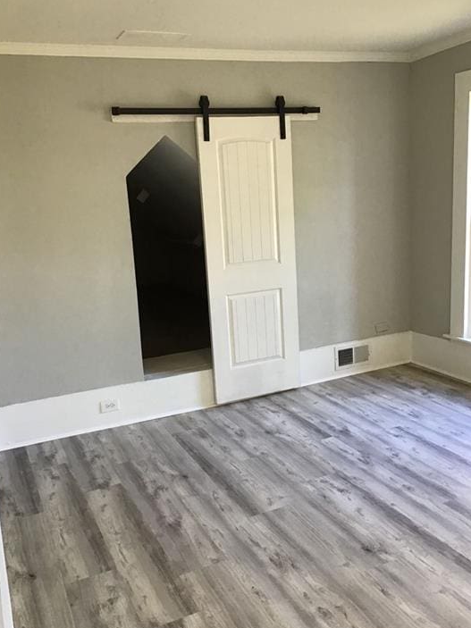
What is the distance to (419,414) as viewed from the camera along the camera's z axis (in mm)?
3948

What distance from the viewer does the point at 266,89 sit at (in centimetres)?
421

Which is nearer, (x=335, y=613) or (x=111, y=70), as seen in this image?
(x=335, y=613)

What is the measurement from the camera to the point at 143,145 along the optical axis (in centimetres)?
391

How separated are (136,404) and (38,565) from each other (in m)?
1.65

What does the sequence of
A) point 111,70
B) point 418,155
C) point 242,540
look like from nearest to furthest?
point 242,540, point 111,70, point 418,155

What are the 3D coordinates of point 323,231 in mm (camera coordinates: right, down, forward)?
(687, -639, 4591)

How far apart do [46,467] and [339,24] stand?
315 cm

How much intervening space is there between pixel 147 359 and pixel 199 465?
145 cm

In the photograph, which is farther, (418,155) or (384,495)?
(418,155)

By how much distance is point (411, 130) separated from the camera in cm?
476

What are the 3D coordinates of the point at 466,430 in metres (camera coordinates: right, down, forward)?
(1.43, 0.72, 3.66)

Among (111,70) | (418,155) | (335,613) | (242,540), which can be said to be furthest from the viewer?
(418,155)

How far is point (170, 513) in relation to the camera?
2915mm

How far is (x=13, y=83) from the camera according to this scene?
354 cm

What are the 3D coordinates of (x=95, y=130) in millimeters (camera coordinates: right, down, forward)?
(-896, -1170, 3775)

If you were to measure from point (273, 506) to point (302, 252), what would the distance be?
2171 mm

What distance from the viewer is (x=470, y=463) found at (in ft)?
10.6

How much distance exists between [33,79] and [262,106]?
1.55m

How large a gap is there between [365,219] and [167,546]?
3.08 metres

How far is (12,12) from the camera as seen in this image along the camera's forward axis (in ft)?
9.62

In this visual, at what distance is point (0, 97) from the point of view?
11.5 ft
